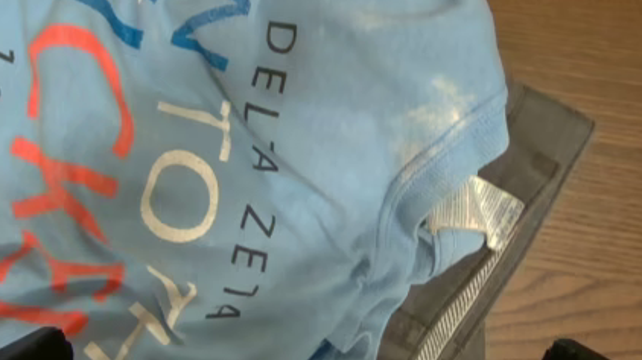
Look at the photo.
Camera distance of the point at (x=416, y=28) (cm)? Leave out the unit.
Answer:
18.3
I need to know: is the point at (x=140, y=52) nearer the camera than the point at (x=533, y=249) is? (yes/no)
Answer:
yes
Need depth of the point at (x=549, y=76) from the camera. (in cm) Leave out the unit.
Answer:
33.3
